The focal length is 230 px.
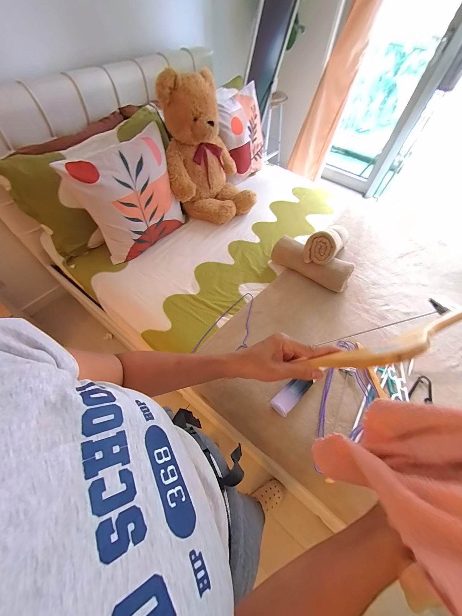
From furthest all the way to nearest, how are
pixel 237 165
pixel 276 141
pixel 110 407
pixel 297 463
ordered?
1. pixel 276 141
2. pixel 237 165
3. pixel 297 463
4. pixel 110 407

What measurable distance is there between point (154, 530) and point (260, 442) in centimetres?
61.3

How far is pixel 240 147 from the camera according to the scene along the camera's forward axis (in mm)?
1192

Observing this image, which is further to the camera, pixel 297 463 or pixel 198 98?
pixel 198 98

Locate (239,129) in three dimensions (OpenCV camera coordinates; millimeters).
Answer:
(41, -884, 1145)

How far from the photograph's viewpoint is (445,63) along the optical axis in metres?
1.367

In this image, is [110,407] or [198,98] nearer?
[110,407]

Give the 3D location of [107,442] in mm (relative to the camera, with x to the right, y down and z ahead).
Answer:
(-96, 104, 178)

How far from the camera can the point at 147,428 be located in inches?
8.35

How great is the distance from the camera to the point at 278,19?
1228mm

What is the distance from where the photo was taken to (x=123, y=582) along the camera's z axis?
13.2 centimetres

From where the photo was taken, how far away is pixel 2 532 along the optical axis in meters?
0.109

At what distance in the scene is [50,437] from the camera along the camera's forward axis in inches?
6.16

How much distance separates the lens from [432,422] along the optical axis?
240 millimetres

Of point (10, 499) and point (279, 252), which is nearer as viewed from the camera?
point (10, 499)

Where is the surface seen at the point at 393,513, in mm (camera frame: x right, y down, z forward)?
(145, 183, 206)

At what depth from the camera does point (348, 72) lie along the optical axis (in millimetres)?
1395

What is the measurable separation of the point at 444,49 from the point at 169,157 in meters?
1.774

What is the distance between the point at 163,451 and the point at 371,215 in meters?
1.398

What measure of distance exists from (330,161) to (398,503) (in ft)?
8.727

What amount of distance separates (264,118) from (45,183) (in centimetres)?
160.9

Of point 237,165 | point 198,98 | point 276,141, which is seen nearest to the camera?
point 198,98

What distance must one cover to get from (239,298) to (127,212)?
1.791 ft
